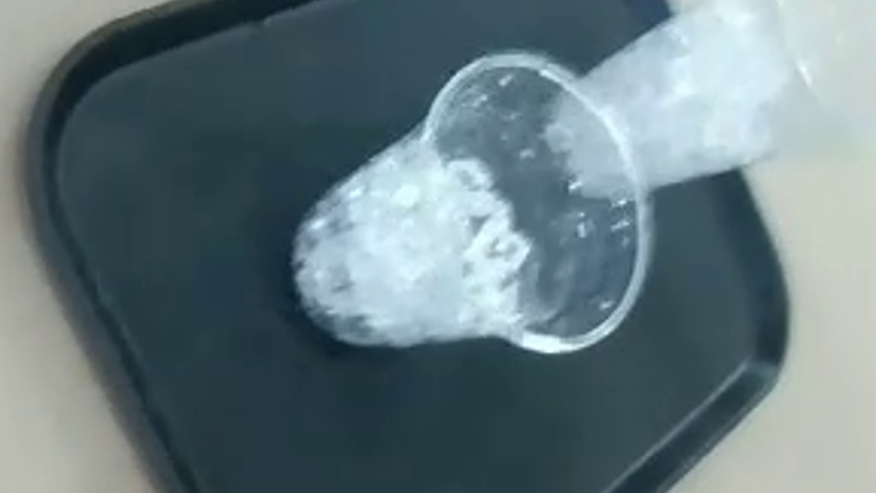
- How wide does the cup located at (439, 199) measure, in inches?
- approximately 4 in
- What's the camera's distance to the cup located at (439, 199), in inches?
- approximately 12 in
